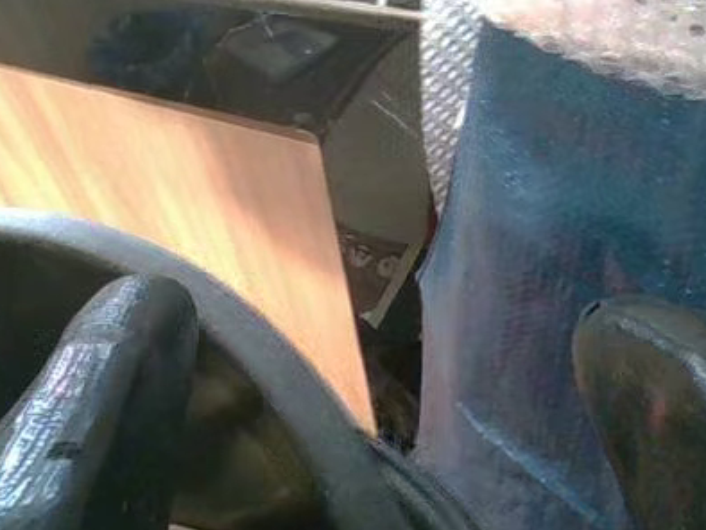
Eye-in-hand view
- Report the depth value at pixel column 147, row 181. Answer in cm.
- Estimated at 62.1 centimetres.
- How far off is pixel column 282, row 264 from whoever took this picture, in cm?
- It's roughly 59.8 centimetres from the lens.
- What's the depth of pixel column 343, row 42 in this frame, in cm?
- About 37.3 centimetres.
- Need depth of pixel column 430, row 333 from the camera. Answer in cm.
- 42.1 centimetres from the camera.
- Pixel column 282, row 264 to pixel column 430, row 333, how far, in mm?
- Just about 209 millimetres.
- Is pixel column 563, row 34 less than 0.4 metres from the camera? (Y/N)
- Y.
